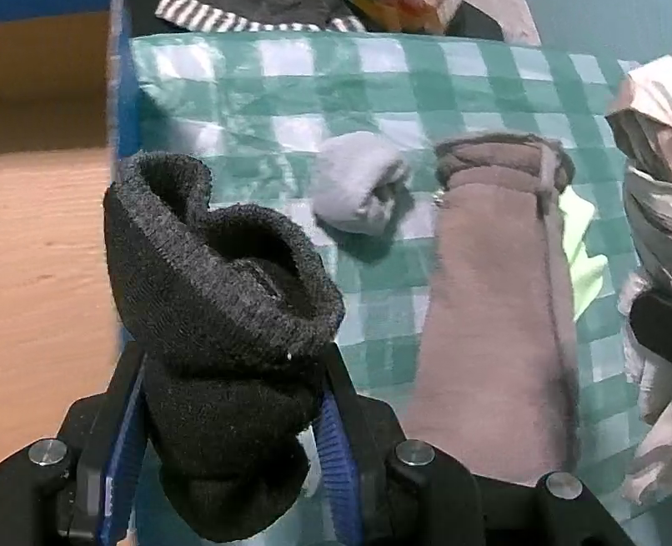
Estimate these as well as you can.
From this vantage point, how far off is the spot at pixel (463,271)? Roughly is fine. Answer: around 28cm
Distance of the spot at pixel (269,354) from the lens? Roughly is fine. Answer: around 8cm
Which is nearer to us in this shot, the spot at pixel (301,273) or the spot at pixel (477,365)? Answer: the spot at pixel (301,273)
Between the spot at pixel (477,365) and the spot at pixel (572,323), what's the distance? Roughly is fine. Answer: around 7cm
